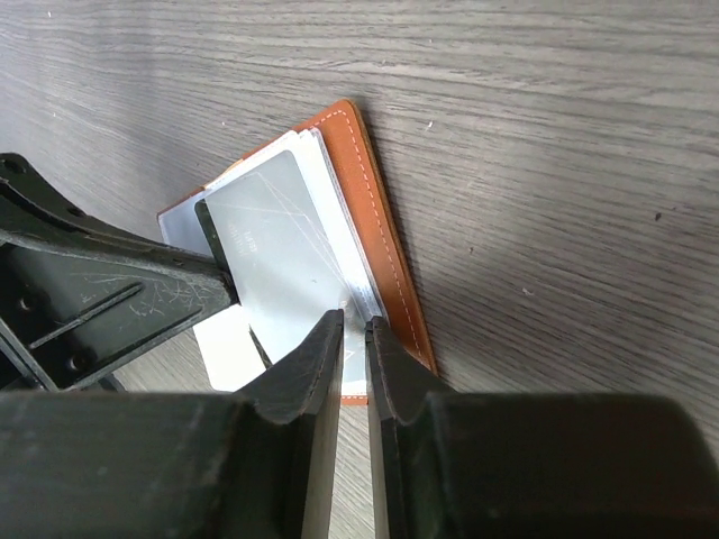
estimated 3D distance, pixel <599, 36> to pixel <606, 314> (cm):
6.2
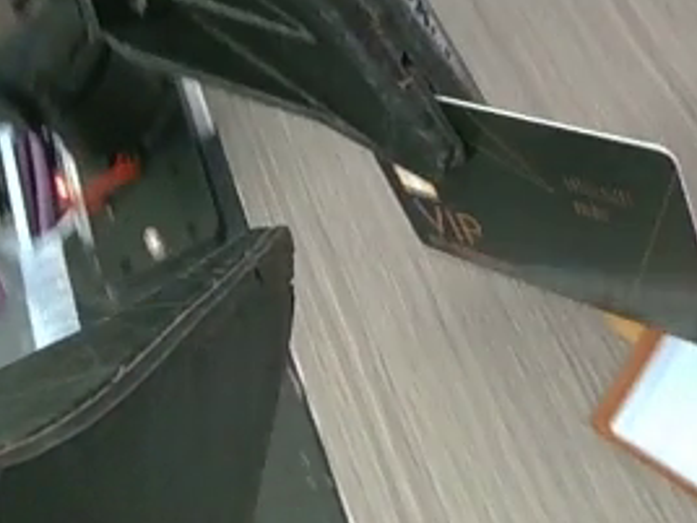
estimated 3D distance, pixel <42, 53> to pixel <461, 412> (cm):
24.9
